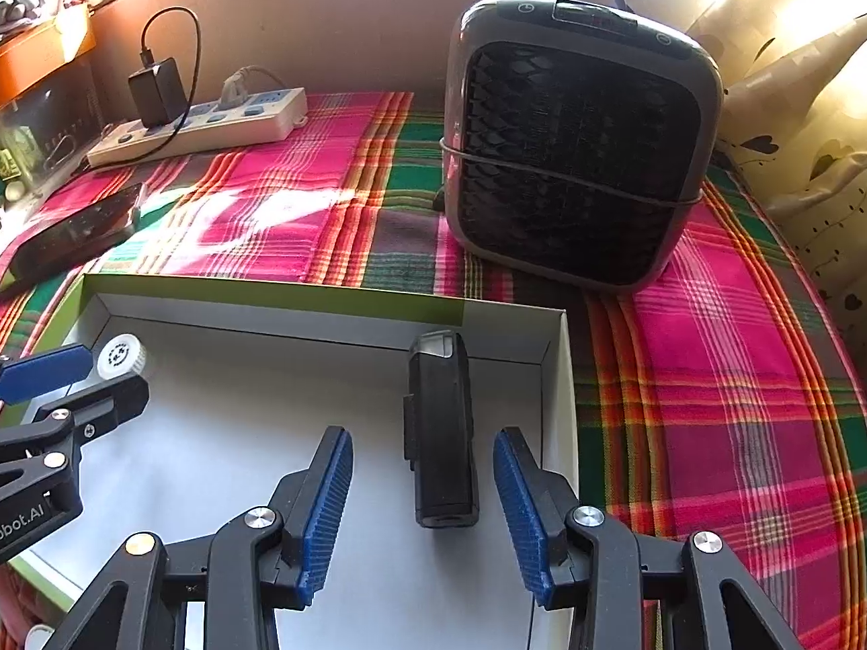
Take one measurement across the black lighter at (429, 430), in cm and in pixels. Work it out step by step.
Real size ~ 2.3 cm
Opposite edges: (404, 432), (473, 427)
Size in the image = sqrt((473 - 404)**2 + (432 - 427)**2) = 69 px
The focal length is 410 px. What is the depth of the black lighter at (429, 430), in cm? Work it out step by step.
Depth = focal length * real size / size in the image = 410 * 2.3 / 69 = 13.7 cm
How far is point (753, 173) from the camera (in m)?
0.326
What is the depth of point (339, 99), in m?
0.371
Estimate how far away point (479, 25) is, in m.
0.124
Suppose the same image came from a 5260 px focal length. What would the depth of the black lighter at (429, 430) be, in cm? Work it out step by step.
Depth = focal length * real size / size in the image = 5260 * 2.3 / 69 = 175.3 cm
